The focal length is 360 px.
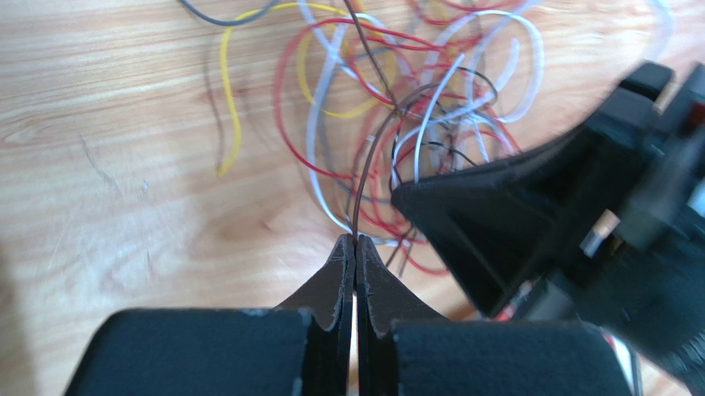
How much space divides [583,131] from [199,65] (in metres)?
0.159

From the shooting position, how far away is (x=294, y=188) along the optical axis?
191 mm

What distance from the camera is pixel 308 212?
195 millimetres

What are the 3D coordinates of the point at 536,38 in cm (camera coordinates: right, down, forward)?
(12.6, -11.5, 24.9)

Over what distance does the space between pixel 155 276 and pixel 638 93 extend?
20.1cm

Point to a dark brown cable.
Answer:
(362, 183)

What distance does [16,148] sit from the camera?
0.142 metres

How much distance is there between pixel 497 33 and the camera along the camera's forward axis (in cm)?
23.5

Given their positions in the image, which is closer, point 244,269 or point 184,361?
point 184,361

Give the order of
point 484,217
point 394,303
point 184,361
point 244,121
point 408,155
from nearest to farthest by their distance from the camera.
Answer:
point 184,361 → point 394,303 → point 484,217 → point 244,121 → point 408,155

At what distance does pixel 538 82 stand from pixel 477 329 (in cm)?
27.1

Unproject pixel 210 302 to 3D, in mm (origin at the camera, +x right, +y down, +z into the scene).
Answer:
(-74, 51, 180)

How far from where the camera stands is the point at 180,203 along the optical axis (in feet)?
0.555

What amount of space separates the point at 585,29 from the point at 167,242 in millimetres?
320

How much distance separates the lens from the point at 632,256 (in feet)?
0.314

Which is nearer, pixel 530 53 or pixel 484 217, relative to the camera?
pixel 484 217

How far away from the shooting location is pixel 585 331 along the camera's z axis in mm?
32

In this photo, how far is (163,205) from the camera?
0.166 meters
